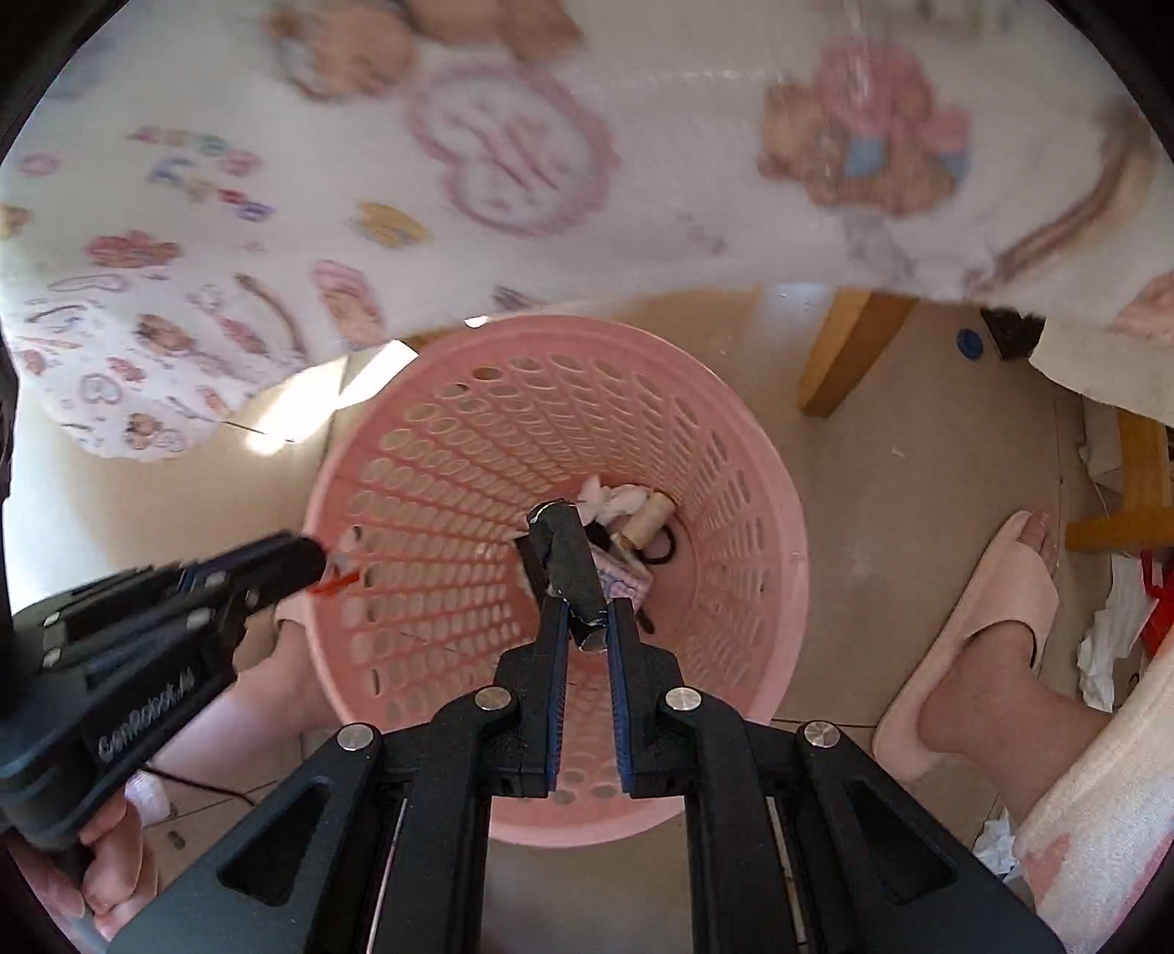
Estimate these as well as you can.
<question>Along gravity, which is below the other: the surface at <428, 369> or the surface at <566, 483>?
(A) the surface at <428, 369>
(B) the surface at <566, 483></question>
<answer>B</answer>
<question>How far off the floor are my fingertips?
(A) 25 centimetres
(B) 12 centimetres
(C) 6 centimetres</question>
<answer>A</answer>
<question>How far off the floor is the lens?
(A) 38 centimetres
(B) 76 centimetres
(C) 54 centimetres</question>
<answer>A</answer>
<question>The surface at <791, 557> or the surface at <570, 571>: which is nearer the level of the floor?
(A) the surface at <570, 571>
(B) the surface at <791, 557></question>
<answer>B</answer>
